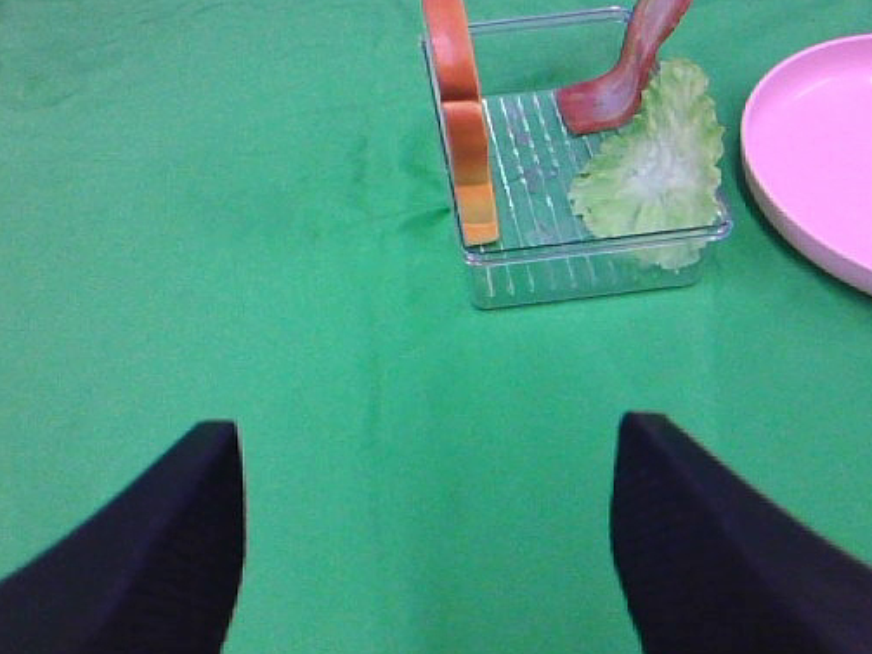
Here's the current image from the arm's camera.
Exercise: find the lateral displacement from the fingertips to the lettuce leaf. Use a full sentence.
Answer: The lateral offset of the lettuce leaf from the gripper fingertips is 13.4 cm to the right.
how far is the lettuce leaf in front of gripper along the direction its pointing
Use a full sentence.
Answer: The approach depth from the fingertips to the lettuce leaf is about 36.1 cm.
